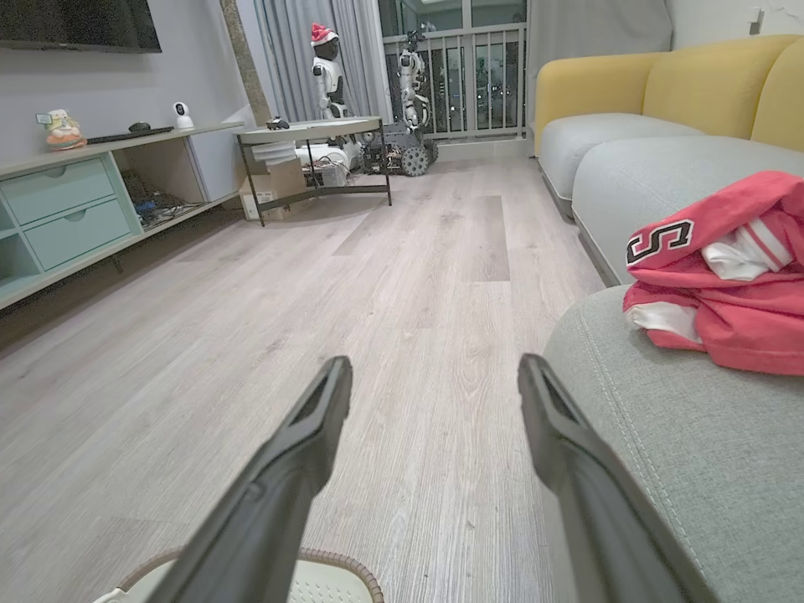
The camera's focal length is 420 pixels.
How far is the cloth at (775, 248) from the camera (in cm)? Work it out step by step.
Real size ≈ 14.8 cm
Edges: (771, 372), (778, 171)
Size in pixels = √((778 - 771)² + (372 - 171)²) = 201 px
Depth = focal length × real size / size in pixels = 420 × 14.8 / 201 = 30.9 cm
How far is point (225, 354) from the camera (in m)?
1.156
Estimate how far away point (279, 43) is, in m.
3.262
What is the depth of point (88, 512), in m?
0.726
